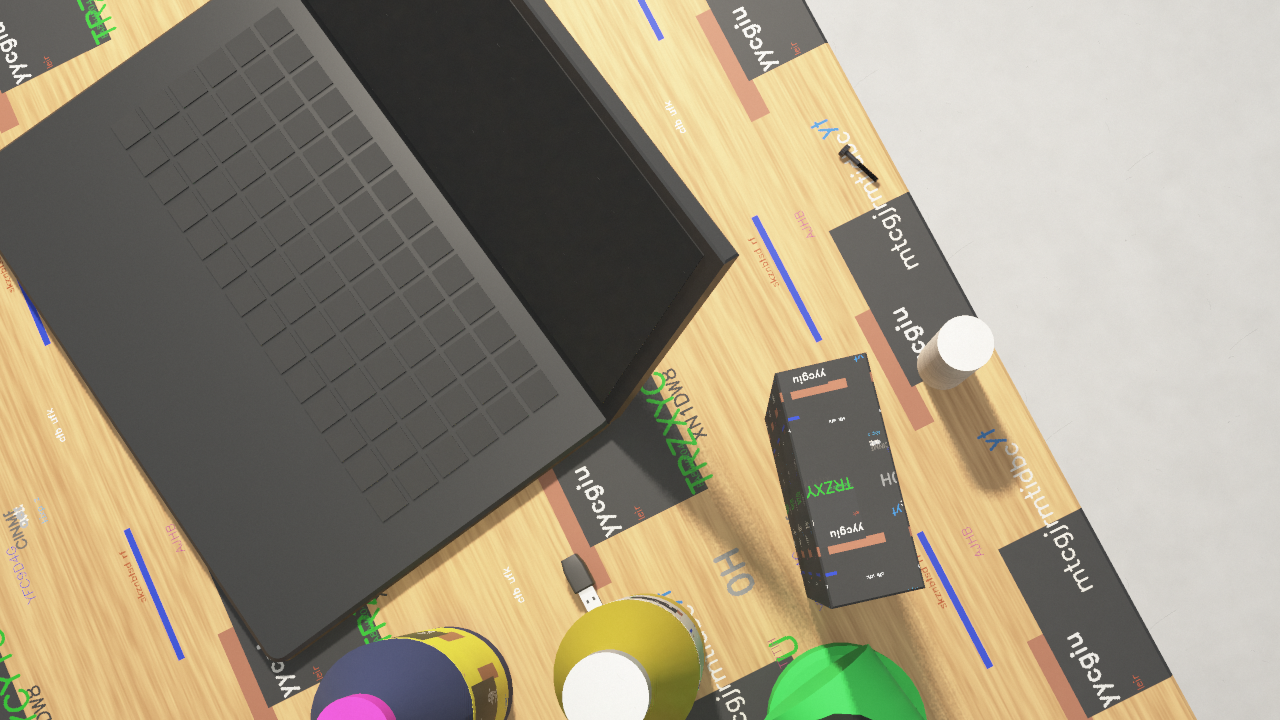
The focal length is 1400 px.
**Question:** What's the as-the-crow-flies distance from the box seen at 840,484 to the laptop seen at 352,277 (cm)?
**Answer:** 31.5 centimetres

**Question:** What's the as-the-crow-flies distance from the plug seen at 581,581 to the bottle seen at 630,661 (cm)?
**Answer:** 22.3 centimetres

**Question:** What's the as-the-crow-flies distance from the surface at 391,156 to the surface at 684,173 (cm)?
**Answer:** 15.6 centimetres

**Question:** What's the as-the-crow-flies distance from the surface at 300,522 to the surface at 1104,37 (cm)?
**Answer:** 129.4 centimetres

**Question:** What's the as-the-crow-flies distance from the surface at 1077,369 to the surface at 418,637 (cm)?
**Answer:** 117.7 centimetres

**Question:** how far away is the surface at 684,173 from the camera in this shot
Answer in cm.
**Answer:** 74.5 centimetres

